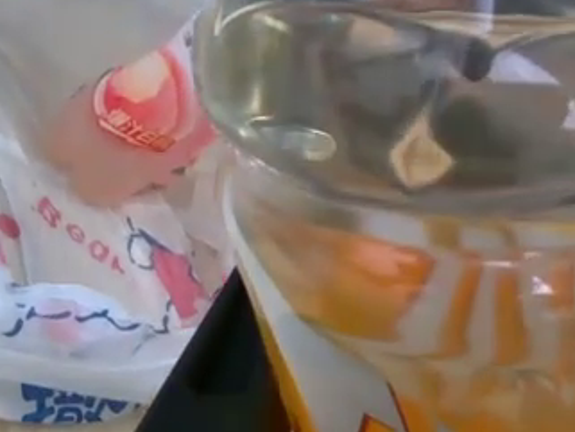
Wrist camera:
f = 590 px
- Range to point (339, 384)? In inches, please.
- approximately 3.1 inches
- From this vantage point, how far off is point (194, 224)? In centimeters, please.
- approximately 39.1 centimeters
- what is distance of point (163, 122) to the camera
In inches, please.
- approximately 12.1 inches
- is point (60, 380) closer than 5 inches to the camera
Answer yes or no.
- no
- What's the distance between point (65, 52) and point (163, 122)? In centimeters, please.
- approximately 9.4 centimeters
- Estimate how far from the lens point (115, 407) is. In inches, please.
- approximately 9.8 inches
